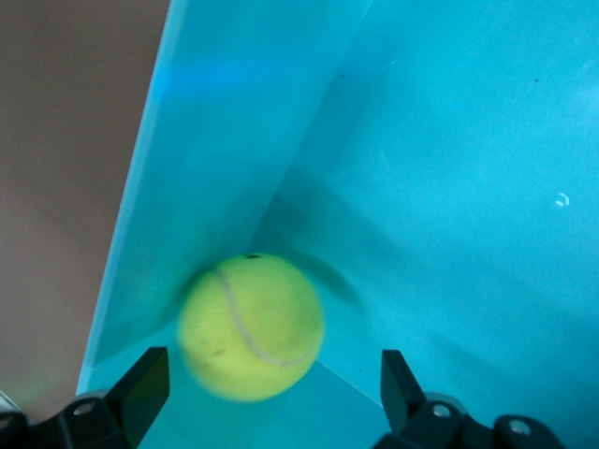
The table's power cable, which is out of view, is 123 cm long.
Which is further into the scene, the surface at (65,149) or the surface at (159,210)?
The surface at (65,149)

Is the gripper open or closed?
The gripper is open.

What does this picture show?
A yellow-green tennis ball sits in the corner of a blue container, with two black gripper fingers at the bottom of the view.

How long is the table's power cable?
123 cm

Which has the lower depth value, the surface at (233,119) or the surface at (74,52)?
The surface at (233,119)

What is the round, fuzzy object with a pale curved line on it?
It is a tennis ball.

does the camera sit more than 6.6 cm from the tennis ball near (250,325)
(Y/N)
Y

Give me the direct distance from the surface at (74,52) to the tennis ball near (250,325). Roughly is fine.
19 cm

